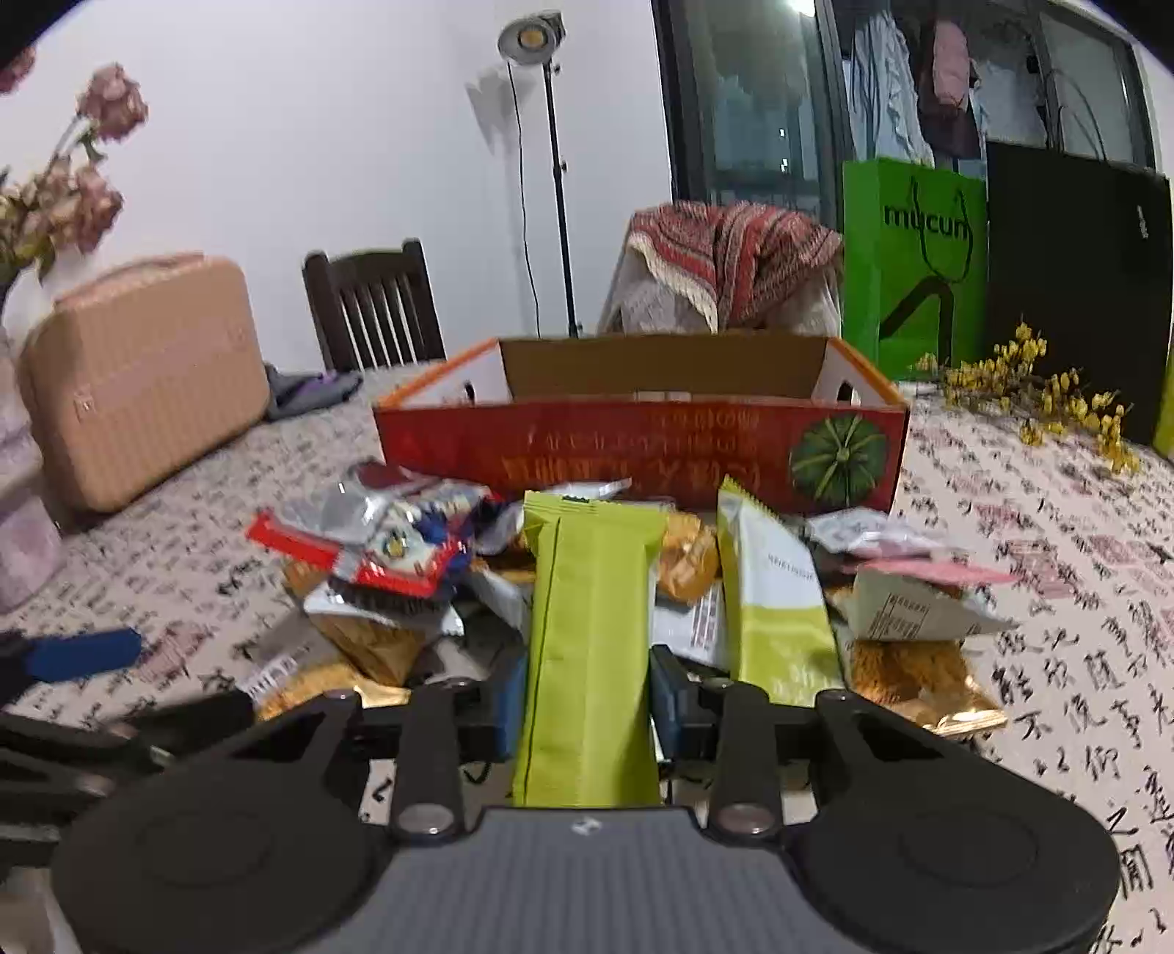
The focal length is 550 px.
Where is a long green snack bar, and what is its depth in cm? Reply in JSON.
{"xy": [585, 753], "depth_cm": 11.2}
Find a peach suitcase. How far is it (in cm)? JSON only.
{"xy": [144, 369], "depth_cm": 42.3}
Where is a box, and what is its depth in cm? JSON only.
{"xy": [670, 412], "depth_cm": 28.7}
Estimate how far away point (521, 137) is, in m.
1.50
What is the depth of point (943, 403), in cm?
47.7
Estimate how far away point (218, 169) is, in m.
0.59
